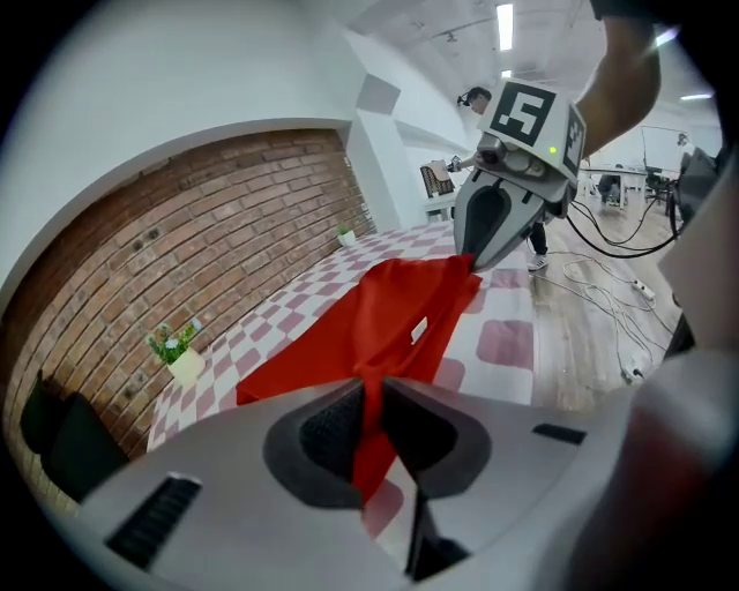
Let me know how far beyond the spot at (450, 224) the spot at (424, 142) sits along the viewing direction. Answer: About 1131 mm
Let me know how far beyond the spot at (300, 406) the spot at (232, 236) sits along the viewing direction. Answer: About 483 mm
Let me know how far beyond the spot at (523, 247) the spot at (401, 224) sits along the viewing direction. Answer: About 736 mm
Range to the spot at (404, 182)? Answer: About 1047 mm
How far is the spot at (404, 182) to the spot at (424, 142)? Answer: About 1423 mm
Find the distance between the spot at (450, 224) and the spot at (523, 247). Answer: About 339 mm
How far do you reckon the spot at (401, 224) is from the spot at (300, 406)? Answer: About 1116 mm
